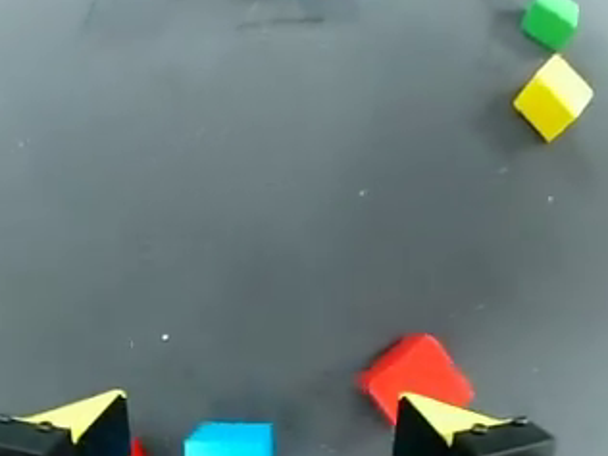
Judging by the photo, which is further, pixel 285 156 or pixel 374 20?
pixel 374 20

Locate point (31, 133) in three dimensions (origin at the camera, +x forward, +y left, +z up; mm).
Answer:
(194, 157, 58)

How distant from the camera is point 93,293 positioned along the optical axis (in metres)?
0.170

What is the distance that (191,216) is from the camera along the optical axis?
181 millimetres

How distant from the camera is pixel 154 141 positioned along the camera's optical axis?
0.630 feet

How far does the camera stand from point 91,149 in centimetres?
19.1

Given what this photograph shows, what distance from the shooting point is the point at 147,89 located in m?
0.201

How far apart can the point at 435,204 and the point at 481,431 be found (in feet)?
0.410

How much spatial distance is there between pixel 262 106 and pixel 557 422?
219mm

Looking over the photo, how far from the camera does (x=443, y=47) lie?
21.2 cm

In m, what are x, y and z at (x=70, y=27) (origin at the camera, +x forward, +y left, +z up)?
(0.218, 0.154, 0.140)

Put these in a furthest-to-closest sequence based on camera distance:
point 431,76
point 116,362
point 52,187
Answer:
point 431,76 → point 52,187 → point 116,362

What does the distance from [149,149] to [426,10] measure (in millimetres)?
186

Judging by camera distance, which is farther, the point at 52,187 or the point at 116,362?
the point at 52,187

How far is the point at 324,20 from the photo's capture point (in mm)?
216

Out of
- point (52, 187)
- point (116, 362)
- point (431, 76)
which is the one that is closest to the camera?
point (116, 362)

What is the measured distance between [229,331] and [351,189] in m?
0.084

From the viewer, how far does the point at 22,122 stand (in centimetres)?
19.7

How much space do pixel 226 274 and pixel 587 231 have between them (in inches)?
7.57

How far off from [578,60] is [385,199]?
0.189 metres

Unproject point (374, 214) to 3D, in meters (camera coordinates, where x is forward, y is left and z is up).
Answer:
(0.183, -0.032, 0.006)

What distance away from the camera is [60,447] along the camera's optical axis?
61 millimetres

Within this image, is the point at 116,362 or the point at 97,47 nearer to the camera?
the point at 116,362
